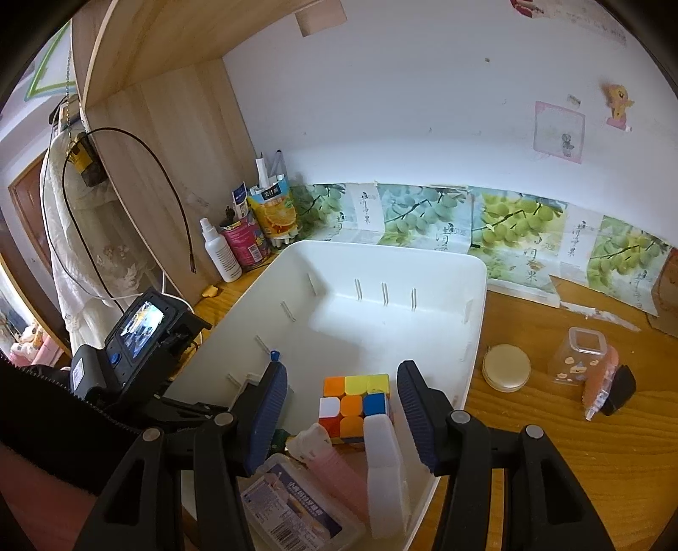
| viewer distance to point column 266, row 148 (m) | 0.467 |
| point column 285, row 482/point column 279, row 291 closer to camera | point column 285, row 482 |
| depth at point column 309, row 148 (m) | 0.422 |
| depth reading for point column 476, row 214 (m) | 0.349 |
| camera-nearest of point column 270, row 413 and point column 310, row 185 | point column 270, row 413 |
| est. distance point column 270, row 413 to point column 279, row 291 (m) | 0.253 |
